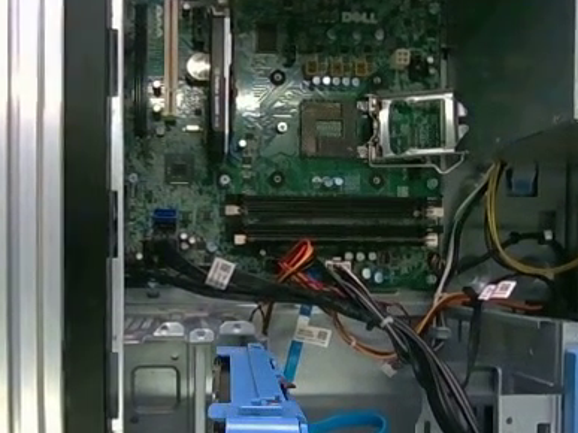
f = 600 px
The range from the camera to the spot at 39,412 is 41.6 centimetres.
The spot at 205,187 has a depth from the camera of 43.3 centimetres.
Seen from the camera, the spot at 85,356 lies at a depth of 26.0 centimetres.
